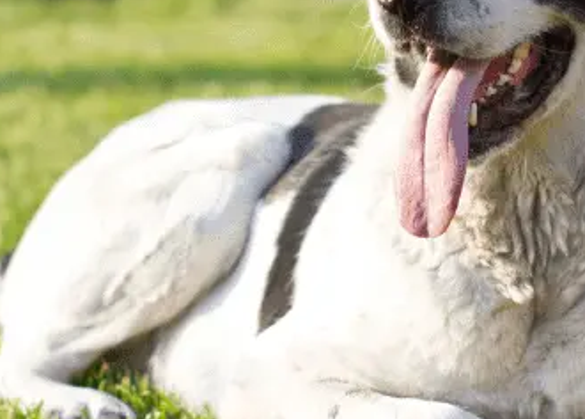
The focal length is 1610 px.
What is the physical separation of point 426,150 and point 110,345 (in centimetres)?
128

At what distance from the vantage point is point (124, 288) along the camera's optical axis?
4.18 metres

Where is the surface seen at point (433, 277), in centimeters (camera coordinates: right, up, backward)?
(30, -15, -343)

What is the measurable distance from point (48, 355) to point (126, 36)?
6.19 metres

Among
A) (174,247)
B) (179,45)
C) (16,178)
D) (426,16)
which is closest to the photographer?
(426,16)

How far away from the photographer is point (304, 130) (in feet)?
14.4

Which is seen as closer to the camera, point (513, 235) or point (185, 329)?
point (513, 235)

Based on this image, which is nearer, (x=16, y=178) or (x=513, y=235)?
(x=513, y=235)

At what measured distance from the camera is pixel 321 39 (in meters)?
9.83

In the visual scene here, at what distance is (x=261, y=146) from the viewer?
428 centimetres

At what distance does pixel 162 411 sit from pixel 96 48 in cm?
602

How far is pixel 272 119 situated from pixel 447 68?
46.1 inches

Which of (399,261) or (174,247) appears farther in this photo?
(174,247)

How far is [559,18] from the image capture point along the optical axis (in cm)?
329

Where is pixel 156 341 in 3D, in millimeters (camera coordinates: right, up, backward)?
(-356, -348, -4299)

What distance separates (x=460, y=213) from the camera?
3.45 meters

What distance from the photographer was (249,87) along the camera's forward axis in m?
8.22

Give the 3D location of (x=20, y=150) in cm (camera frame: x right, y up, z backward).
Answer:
(-120, 26, -726)

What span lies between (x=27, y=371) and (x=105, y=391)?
0.67 feet

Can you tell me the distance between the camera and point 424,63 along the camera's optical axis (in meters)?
3.37

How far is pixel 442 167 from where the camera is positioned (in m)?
3.29

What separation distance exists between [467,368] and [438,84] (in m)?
0.60

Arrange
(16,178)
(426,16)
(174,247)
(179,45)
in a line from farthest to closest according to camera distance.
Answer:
(179,45) → (16,178) → (174,247) → (426,16)
